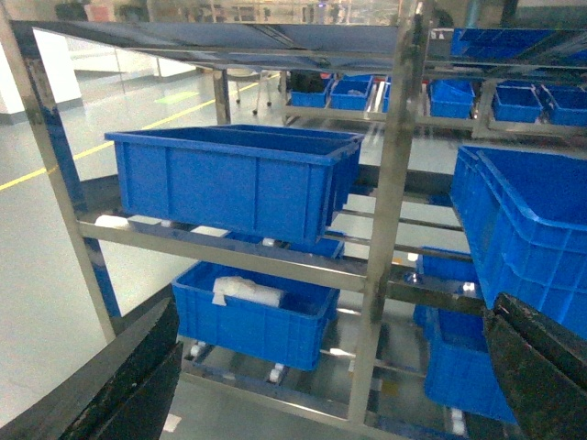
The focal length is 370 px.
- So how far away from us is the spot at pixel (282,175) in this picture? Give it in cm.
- 66.9 cm.
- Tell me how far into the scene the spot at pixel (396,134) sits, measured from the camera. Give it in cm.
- 50.7 cm.
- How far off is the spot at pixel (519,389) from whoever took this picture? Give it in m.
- 0.086 m.
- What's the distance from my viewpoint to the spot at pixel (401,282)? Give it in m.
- 0.620 m.
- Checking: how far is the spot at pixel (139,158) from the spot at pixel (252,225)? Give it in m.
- 0.271 m.
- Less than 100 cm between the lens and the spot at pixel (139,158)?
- Yes.
